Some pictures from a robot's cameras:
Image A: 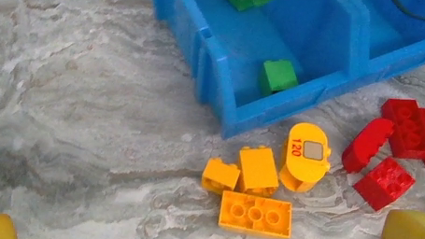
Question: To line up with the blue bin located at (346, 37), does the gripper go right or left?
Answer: Right

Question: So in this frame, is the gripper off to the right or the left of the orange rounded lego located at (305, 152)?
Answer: Left

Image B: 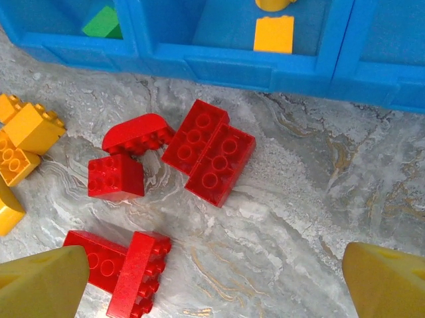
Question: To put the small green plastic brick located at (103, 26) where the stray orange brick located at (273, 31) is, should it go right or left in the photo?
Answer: Right

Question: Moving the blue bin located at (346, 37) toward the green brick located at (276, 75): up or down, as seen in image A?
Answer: Down

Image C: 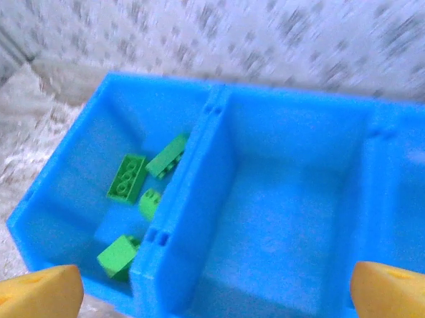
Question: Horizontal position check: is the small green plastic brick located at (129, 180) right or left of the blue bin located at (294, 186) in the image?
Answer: Left

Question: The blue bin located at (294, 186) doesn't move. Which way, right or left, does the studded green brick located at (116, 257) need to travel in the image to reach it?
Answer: Right

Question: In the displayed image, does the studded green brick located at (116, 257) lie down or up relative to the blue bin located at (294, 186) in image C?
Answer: Down

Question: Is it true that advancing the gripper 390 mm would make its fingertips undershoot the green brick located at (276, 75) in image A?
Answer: No

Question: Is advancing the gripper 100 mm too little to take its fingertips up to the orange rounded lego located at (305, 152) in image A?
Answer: Yes

